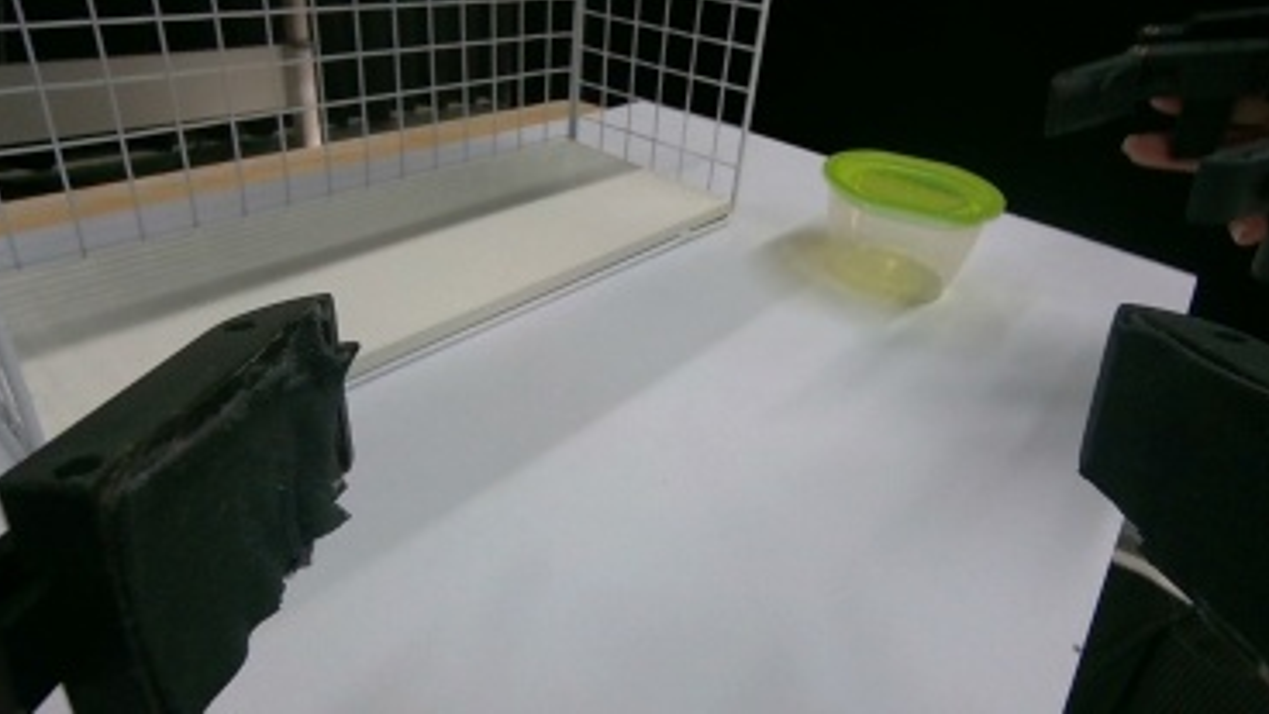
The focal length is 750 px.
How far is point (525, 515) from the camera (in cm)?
26.3
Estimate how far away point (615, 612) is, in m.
0.232
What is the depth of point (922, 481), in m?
0.302
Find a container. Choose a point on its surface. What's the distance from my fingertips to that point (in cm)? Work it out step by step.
Where the fingertips would meet: at (708, 350), depth ≈ 11.4 cm
Container: at (912, 225), depth ≈ 41.6 cm
Ahead = object depth - fingertip depth = 41.6 - 11.4 = 30.2 cm
Right of the fingertips ≈ 13.9 cm
Down from the fingertips ≈ -4.9 cm
Distance = √(ahead² + right² + down²) = √(30.2² + 13.9² + (-4.9)²) = 33.6 cm
